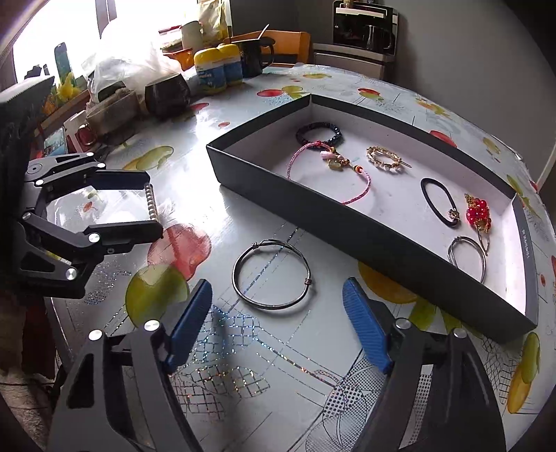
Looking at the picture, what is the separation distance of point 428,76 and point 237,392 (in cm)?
151.7

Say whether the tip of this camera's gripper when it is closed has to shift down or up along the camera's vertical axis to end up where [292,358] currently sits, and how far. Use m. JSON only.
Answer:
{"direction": "down", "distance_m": 0.034}

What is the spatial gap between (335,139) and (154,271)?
21.8 cm

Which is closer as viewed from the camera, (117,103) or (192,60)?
(117,103)

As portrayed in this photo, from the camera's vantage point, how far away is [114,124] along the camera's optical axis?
0.246 meters

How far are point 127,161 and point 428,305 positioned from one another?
1.219 ft

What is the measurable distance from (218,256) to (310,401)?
0.357 feet

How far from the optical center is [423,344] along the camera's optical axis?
54 millimetres

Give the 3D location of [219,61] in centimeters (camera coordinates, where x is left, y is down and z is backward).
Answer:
(11.9, -35.1, -33.8)

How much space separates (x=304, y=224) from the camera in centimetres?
14.6

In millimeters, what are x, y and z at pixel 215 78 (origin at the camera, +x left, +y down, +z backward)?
(126, -318, -360)

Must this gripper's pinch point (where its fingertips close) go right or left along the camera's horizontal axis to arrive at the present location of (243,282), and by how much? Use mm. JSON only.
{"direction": "left", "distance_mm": 21}

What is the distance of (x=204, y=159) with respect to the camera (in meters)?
0.219

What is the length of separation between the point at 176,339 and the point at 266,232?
101 mm

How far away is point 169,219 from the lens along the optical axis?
0.546 feet

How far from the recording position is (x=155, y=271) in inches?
5.34

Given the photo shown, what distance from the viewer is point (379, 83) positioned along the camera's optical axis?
0.445 meters

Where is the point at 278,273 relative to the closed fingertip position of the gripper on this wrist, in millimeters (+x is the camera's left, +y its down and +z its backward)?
(-1, -8, -3)

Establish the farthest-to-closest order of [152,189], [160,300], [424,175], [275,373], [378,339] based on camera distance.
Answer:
[424,175]
[152,189]
[160,300]
[275,373]
[378,339]

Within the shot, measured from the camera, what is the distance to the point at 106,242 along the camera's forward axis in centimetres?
9.8

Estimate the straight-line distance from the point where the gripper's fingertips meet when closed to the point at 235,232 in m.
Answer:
0.052

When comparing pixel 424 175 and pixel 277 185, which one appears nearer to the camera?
pixel 277 185

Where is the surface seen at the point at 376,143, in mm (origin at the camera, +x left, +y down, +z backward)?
(-121, -102, -221)

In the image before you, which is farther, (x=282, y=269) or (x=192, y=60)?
(x=192, y=60)

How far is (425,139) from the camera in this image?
0.584ft

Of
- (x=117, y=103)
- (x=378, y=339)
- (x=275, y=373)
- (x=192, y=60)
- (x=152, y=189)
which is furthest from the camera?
(x=192, y=60)

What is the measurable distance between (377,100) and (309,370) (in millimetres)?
457
